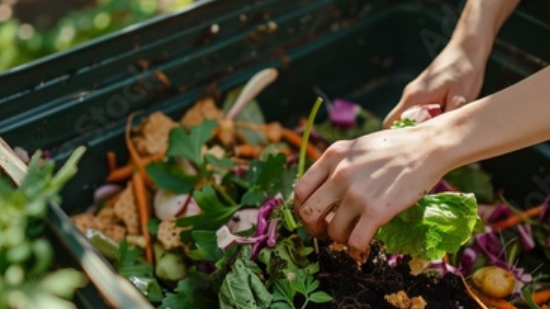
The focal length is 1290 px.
Estimate the physical length of the carrot slice at pixel column 143, row 213 from the picture. -> About 10 cm.
Not the length, the width: how wide is the carrot slice at pixel column 143, row 213? -> About 1 cm.
In this image, which is closer: the leafy green at pixel column 431, row 226 or the carrot slice at pixel column 143, row 213? -> The leafy green.
